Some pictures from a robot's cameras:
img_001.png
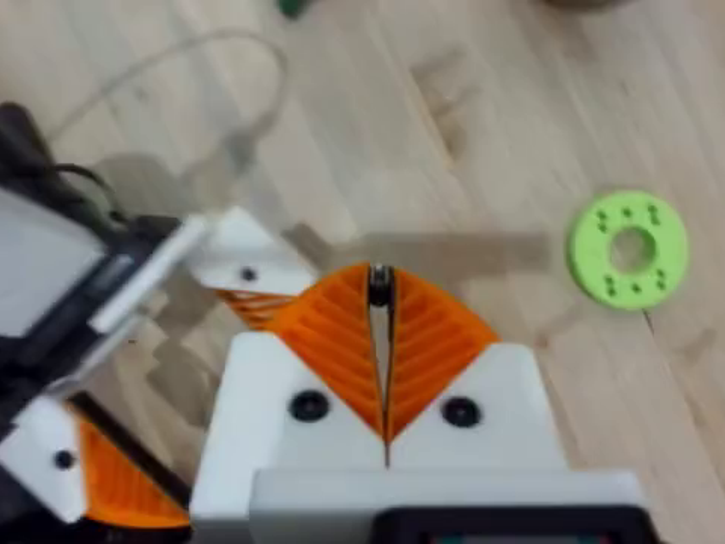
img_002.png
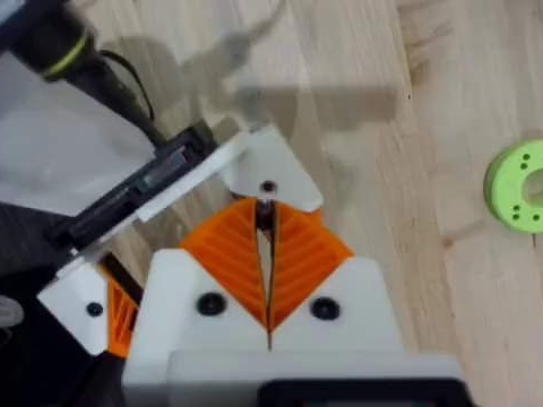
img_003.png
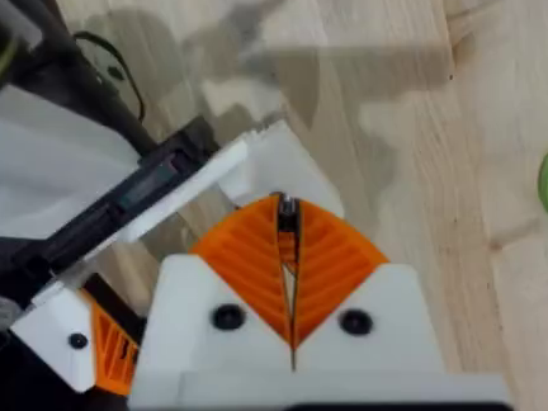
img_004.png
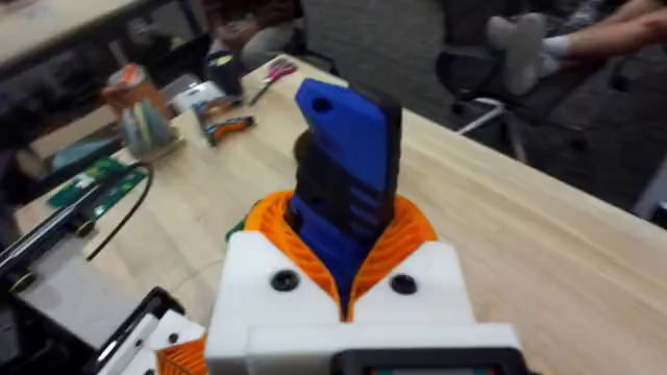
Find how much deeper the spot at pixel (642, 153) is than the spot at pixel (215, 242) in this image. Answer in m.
1.067
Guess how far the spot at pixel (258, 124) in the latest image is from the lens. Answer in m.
0.918
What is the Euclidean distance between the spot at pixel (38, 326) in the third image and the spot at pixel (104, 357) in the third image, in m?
0.037
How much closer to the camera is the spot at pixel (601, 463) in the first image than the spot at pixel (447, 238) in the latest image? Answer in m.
0.183
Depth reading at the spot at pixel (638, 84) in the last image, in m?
2.087
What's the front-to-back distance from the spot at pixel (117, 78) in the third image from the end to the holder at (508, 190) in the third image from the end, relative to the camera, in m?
0.168
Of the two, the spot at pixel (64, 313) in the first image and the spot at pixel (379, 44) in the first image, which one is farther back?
spot at pixel (379, 44) in the first image
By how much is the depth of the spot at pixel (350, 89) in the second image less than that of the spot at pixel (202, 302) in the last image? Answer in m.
0.220
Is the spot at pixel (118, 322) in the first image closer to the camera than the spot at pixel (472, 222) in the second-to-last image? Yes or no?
Yes.
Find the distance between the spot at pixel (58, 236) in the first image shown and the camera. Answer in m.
0.230
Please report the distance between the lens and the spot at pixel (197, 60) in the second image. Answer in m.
0.387
